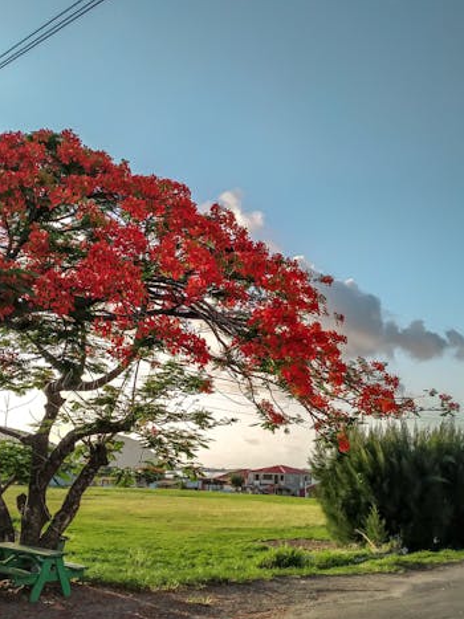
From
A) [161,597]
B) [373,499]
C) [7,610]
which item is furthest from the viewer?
[373,499]

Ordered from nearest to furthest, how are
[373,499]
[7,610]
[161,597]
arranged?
[7,610]
[161,597]
[373,499]

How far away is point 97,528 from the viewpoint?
104ft

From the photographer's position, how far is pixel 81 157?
1060cm

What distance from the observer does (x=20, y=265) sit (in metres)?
8.91

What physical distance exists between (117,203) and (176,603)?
6571 millimetres

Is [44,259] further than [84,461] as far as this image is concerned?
No

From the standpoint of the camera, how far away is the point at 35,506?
11.4 metres

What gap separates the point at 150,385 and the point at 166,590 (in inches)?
145

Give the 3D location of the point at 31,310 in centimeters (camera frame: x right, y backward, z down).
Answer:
(-290, -938, 2)

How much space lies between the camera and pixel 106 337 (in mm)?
10081

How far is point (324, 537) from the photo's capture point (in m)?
28.0

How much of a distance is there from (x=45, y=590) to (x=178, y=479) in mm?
2931

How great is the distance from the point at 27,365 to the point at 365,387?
6648 millimetres

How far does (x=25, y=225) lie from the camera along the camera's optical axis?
9.80 m

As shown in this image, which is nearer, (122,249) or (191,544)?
(122,249)

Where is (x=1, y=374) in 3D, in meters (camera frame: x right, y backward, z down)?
(-4.59, -12.93, 1.30)

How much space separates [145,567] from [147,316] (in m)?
8.34

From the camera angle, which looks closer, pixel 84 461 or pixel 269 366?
pixel 269 366

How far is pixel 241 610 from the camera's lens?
10.2 metres

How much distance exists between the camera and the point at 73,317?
9.94 meters

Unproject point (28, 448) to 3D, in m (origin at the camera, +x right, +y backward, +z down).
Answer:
(-3.82, -12.11, 2.61)

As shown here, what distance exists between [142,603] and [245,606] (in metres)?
1.70
